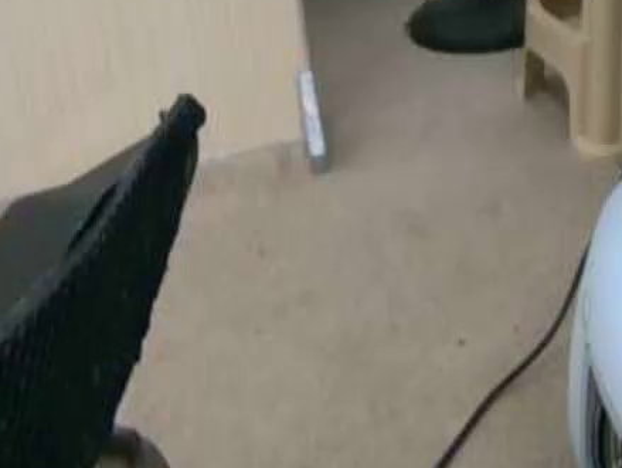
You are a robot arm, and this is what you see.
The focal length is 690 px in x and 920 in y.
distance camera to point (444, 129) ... 50.2in.
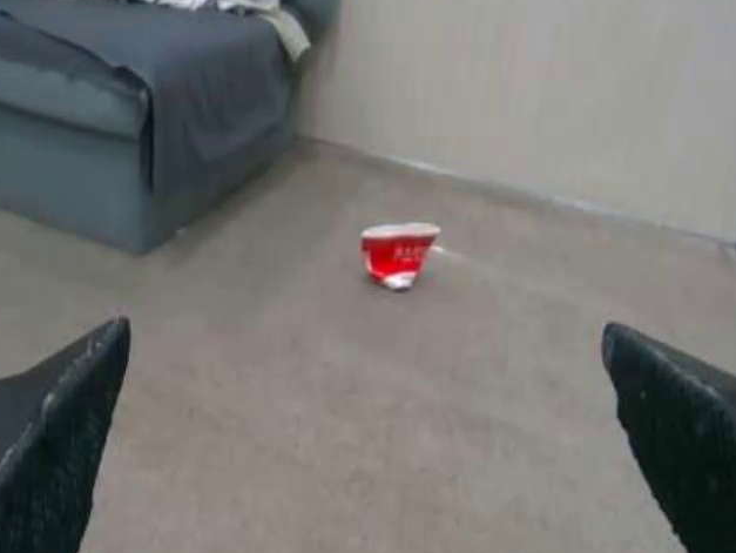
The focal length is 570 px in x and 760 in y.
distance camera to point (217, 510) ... 22.3in.
